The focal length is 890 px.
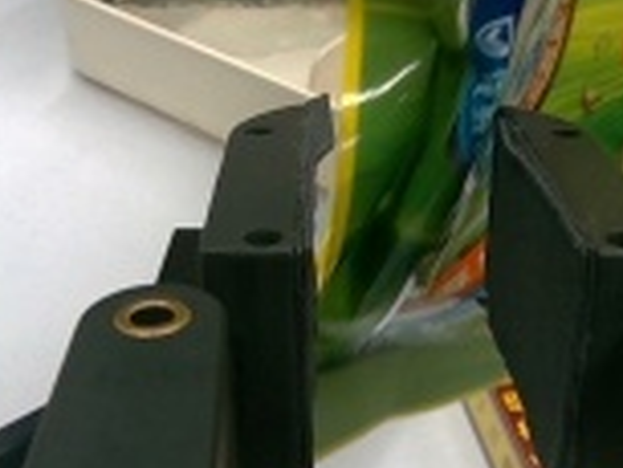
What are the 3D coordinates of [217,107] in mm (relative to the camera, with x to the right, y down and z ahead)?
(-39, -53, 373)

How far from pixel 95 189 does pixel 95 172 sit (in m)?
0.010

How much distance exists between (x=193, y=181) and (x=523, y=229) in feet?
0.937

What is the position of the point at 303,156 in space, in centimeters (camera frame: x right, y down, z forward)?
(-0.1, -0.9, 10.2)

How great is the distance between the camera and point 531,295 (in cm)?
9.7

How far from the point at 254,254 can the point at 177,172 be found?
30.0 cm

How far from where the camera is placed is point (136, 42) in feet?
1.224

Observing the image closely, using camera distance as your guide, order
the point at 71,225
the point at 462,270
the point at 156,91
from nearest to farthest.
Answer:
the point at 462,270
the point at 71,225
the point at 156,91

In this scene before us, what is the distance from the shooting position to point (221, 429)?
0.065 meters

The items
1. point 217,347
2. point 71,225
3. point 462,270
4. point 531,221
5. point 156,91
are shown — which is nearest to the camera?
point 217,347

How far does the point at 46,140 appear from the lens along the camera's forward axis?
0.382m

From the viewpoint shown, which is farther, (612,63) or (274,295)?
(612,63)

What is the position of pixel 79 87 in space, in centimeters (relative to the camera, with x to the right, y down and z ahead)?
(-10.7, -6.8, 41.2)

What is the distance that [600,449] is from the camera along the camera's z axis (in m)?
0.089

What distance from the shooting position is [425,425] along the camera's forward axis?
0.298 metres

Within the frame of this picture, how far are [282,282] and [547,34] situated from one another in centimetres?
6.5

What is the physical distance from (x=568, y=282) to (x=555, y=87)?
0.064 meters

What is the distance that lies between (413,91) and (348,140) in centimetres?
1.1

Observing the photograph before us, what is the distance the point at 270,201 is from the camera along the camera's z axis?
91 millimetres

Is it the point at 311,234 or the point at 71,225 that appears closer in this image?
the point at 311,234

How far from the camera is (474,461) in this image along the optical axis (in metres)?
0.290

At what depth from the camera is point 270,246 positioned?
8.6 centimetres
